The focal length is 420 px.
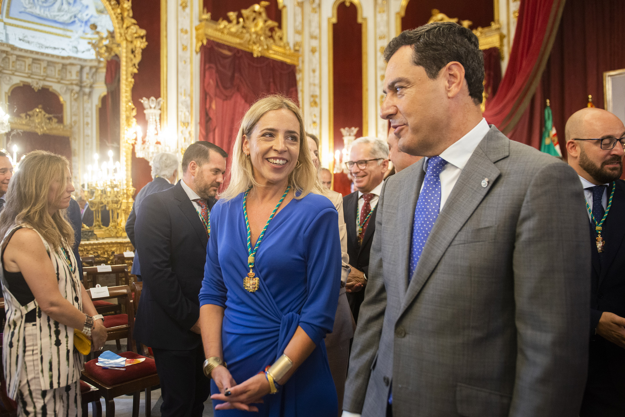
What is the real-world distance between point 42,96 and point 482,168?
6425mm

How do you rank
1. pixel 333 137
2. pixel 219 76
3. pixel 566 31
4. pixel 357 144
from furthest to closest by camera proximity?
1. pixel 333 137
2. pixel 219 76
3. pixel 566 31
4. pixel 357 144

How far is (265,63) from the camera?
7949 mm

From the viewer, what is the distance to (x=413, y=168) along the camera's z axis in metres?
1.29

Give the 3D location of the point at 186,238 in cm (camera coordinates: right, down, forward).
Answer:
(-66, 16, 220)

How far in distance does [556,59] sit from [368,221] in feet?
17.4

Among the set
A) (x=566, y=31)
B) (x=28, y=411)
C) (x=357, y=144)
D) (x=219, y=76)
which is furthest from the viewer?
(x=219, y=76)

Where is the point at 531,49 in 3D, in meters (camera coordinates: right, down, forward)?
(3.14, -2.29, 6.01)

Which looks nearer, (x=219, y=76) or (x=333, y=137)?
(x=219, y=76)

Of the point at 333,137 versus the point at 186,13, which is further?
the point at 333,137

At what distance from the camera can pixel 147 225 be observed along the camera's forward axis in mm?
2145

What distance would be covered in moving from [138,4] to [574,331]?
7.59 metres

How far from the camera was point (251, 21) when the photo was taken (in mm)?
7762

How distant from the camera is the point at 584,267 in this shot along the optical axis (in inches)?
35.3

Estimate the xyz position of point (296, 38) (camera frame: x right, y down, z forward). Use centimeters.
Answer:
(-33, -348, 855)

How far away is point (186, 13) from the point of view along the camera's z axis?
7012mm

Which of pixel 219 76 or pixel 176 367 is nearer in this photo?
pixel 176 367

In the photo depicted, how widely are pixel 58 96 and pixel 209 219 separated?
516 centimetres

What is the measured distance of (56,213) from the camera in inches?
84.4

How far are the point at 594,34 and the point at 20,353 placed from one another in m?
7.27

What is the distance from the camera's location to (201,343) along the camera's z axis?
2209 mm

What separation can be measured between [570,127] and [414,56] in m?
1.41

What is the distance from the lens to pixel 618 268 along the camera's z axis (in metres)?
1.82
